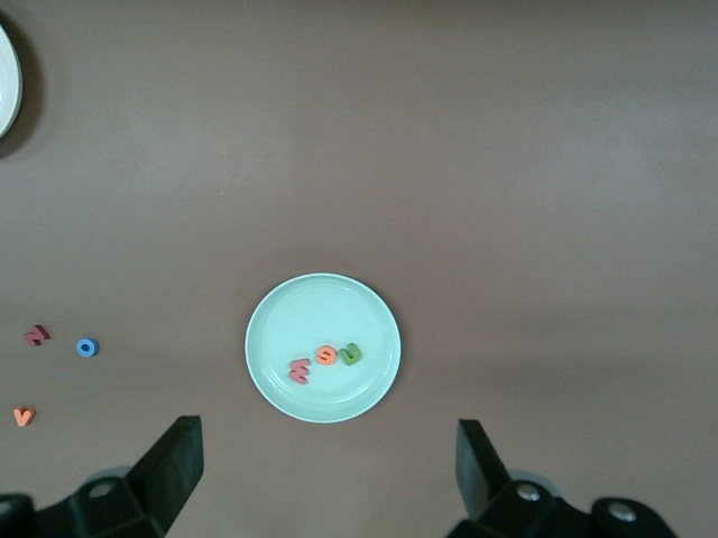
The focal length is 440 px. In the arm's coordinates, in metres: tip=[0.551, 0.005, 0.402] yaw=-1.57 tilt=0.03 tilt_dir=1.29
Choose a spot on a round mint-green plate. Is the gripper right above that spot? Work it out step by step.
Round mint-green plate: at (315, 311)
Where the gripper would land: (358, 285)
Gap right in the image ~ -0.057 m
Gap up in the image ~ -0.036 m
Image right, in the arm's axes = (cos(yaw), sin(yaw)) = (cos(-1.57), sin(-1.57)) = (0.001, -1.000)
Image up, in the arm's axes = (-sin(yaw), cos(yaw)) = (1.000, 0.001)
Move = gap right * image right + gap up * image up = -0.057 * (0.001, -1.000) + (-0.036) * (1.000, 0.001) = (-0.036, 0.057) m
Goal = tip + move = (0.551, 0.005) + (-0.036, 0.057) = (0.515, 0.062) m
Distance to move = sqrt((-0.036)**2 + 0.057**2) = 0.067 m
Lined up (within 0.02 m)? 0.067 >= 0.02, so no
